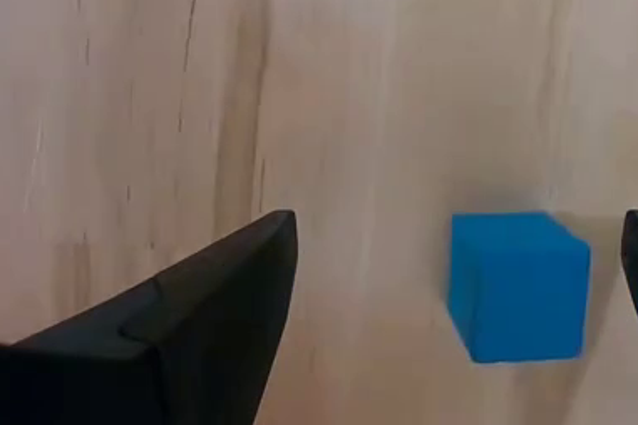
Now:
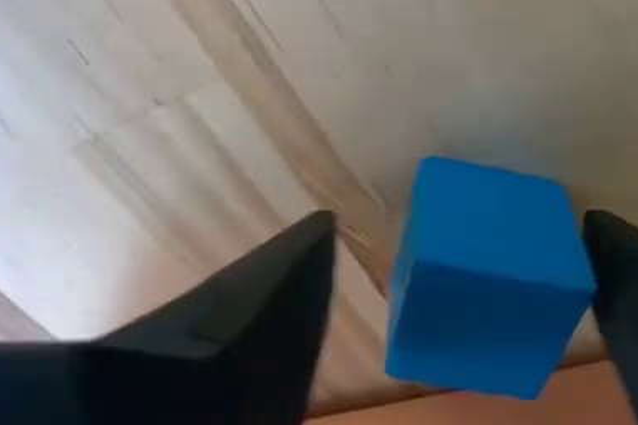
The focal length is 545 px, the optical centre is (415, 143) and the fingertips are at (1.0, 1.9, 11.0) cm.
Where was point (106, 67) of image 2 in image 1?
[137, 211]
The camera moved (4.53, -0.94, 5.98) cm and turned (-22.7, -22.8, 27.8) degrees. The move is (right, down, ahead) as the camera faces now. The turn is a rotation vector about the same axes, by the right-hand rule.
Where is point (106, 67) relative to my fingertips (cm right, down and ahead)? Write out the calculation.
In image 1: (137, 211)
Lens distortion: small
Corrected for the turn = (137, 211) rotated by (22.7, 22.8, -27.8) degrees = (376, 63)
Disparity in x = 376 - 106 = 270 px
Pixels from centre = 376 - 415 = -39 px
Depth = (focal length * move right - pixels from centre * move ahead) / disparity = (545 * 4.53 - (-39) * 5.98) / 270 = (2468.85 - (-233.22)) / 270 = 2702.07 / 270 = 10.0 cm
Right of the camera = (x - centre x) * depth / focal length = (106 - 415) * 10.0 / 545 = -5.7 cm
Down from the camera = (y - centre y) * depth / focal length = (67 - 143) * 10.0 / 545 = -1.4 cm
From the fingertips = (right, down, depth) - fingertips = (-5.7, -1.4, 10.0) - (1.0, 1.9, 11.0) = (-6.7, -3.3, -1.0) cm
Between the fingers? no
